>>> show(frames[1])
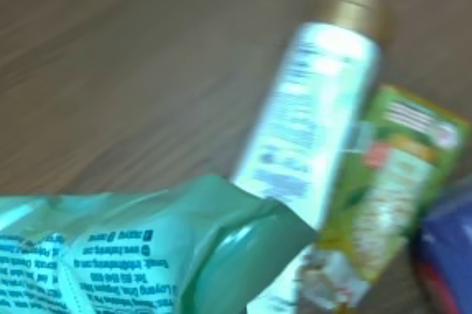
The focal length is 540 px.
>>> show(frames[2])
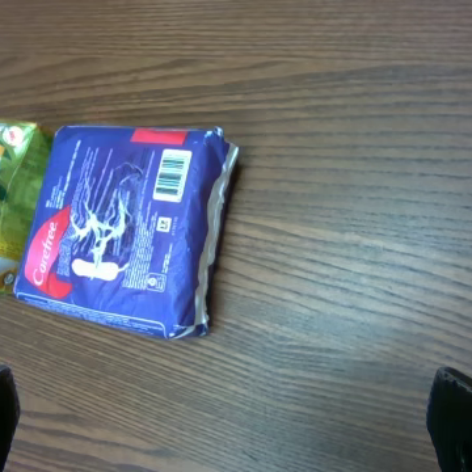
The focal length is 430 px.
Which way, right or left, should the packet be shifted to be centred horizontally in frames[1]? left
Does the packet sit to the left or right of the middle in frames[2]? left
